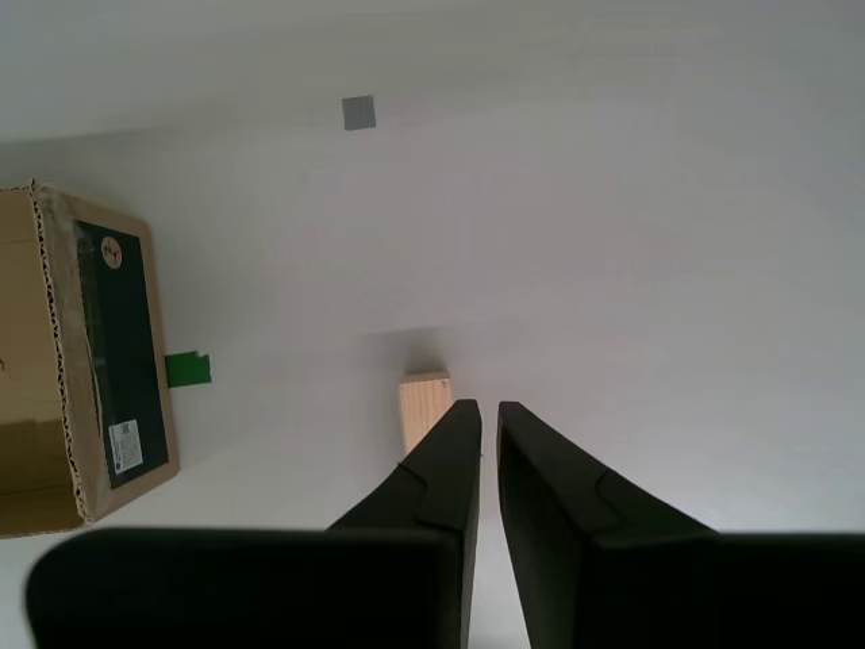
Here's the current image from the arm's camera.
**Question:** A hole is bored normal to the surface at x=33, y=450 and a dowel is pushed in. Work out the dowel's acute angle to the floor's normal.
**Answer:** 3°

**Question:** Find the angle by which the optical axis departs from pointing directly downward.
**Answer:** 1°

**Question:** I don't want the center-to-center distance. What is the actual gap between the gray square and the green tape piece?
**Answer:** 20.7 centimetres

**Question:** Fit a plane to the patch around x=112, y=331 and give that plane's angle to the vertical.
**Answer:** 2°

